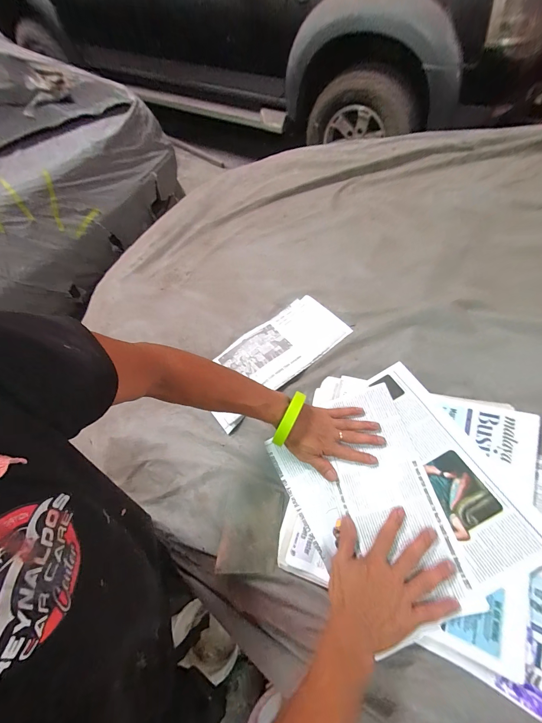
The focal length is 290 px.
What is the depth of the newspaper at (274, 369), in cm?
62.4
